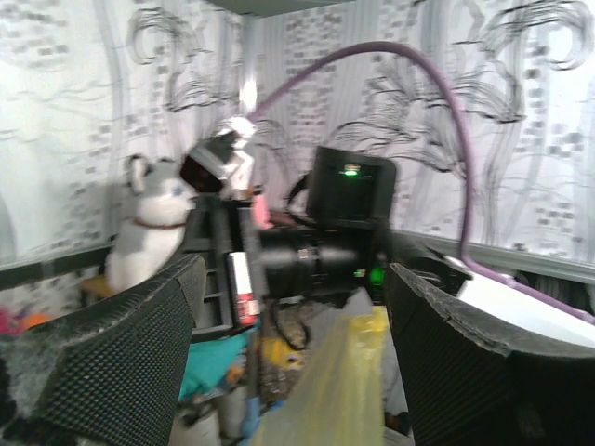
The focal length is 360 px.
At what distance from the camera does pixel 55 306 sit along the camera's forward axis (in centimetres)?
65.7

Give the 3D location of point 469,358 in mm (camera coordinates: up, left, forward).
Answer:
(-28, -37, 77)

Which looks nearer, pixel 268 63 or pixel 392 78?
pixel 392 78

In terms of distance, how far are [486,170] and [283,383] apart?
658 mm

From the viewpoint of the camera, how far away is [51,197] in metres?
0.624

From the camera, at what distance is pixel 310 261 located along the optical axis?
0.934 ft

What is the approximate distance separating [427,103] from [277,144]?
390 millimetres

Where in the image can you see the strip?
(339, 385)

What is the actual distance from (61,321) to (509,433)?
0.312 feet

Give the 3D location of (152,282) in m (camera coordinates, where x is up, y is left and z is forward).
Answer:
(-0.017, 0.044, 0.111)

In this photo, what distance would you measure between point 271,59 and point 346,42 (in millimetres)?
209

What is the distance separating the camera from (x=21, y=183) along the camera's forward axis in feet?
1.914

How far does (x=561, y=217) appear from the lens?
2.070ft

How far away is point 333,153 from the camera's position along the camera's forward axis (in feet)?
0.981

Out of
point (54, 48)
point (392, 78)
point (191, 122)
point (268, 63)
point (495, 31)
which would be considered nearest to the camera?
point (54, 48)

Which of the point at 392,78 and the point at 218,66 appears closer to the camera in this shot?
the point at 392,78

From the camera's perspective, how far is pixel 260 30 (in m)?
0.915

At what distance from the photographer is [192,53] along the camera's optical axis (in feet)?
2.636
